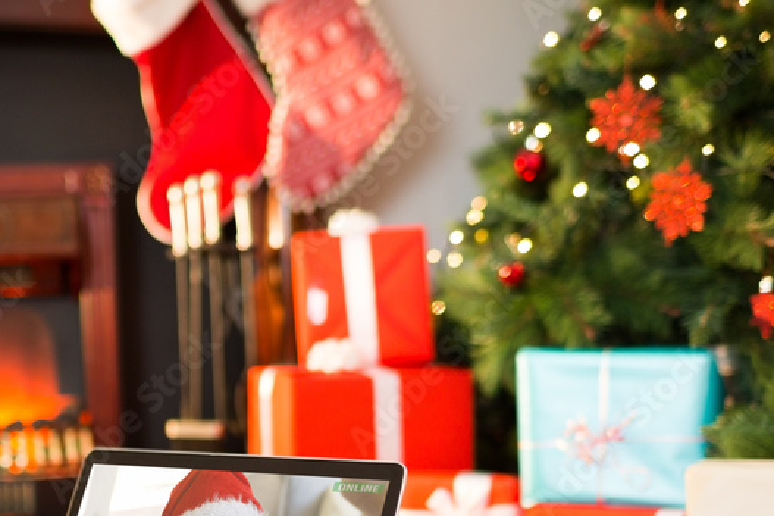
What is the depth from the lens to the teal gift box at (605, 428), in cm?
205.5
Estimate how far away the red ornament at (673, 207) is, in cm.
196.4
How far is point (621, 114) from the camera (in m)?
2.076
